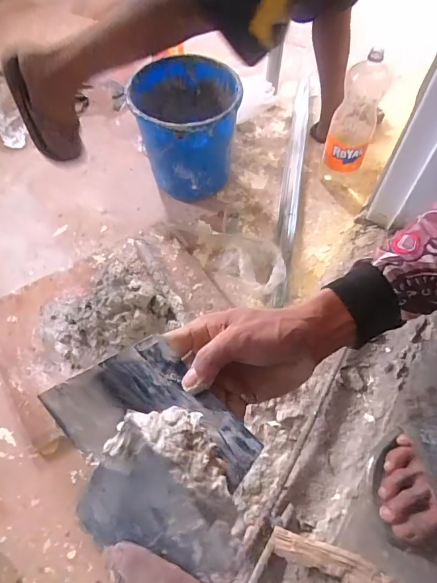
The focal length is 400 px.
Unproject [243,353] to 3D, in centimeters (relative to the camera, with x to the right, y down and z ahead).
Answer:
(1.9, 4.7, 30.3)

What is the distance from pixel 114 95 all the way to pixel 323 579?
131.2 cm

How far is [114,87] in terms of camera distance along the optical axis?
1.247 metres

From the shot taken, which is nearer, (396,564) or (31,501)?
(396,564)

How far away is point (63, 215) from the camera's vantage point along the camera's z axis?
1.034m

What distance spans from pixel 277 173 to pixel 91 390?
37.58 inches

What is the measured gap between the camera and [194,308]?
88.1 cm

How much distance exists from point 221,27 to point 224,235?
0.436 meters

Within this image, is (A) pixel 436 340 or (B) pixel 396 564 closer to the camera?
(B) pixel 396 564

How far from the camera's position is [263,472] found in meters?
0.486

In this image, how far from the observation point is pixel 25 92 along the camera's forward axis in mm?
762

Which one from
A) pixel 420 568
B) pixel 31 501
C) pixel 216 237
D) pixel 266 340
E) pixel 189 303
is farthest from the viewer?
pixel 216 237

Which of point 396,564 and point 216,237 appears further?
point 216,237

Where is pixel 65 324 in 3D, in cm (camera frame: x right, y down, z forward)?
(-33.3, 7.3, 86.7)

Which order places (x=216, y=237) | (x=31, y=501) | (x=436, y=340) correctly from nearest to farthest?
(x=436, y=340) → (x=31, y=501) → (x=216, y=237)

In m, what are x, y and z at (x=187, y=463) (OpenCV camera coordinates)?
(-0.020, 0.113, 0.261)

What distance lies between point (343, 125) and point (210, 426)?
0.884m

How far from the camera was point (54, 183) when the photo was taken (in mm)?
1087

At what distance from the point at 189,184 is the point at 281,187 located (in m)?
0.254

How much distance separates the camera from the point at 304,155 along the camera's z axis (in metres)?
1.120

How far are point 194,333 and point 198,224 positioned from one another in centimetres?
70.2

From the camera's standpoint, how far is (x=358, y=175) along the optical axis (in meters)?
1.083

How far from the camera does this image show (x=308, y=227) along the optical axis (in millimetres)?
1016
